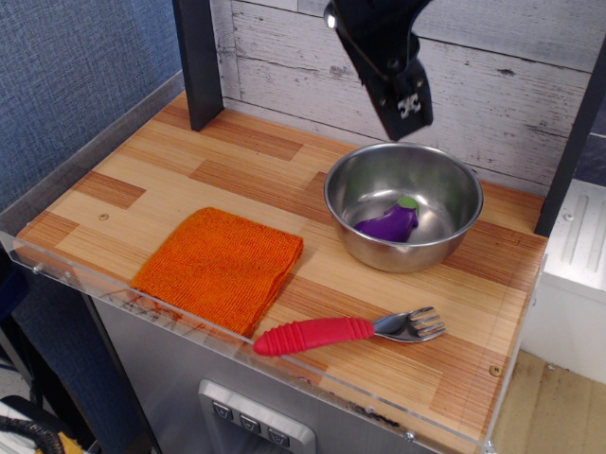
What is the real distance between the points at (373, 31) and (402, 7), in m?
0.018
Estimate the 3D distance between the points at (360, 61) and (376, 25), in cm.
6.8
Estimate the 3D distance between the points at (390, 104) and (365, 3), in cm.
5.1
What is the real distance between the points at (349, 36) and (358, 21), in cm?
1.0
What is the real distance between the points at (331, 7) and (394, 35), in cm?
7.0
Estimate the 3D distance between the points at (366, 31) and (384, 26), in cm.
0.9
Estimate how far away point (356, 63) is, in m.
0.356
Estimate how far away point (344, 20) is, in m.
0.284
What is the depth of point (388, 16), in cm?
28.7
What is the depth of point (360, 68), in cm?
36.0
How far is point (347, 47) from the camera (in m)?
0.345
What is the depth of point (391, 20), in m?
0.287
